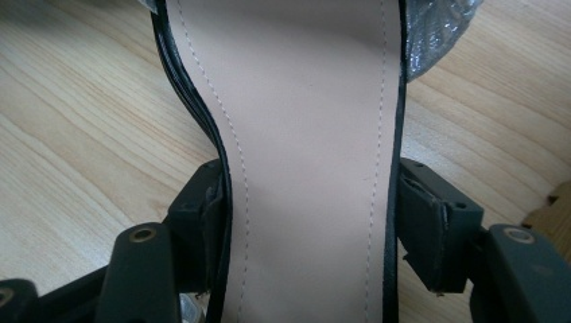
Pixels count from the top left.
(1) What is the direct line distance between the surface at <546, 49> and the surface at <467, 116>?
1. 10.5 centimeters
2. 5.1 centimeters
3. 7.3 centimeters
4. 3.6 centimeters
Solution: 2.
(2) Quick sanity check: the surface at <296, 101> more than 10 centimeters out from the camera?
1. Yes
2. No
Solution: 2.
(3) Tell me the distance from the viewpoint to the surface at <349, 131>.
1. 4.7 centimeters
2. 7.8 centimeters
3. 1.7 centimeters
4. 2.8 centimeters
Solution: 2.
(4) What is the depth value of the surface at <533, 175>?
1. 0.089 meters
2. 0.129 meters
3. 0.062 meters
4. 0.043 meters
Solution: 2.
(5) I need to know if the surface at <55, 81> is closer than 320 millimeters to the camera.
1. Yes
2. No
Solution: 1.
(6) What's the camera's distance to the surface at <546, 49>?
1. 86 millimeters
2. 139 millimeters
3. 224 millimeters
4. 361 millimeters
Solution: 2.
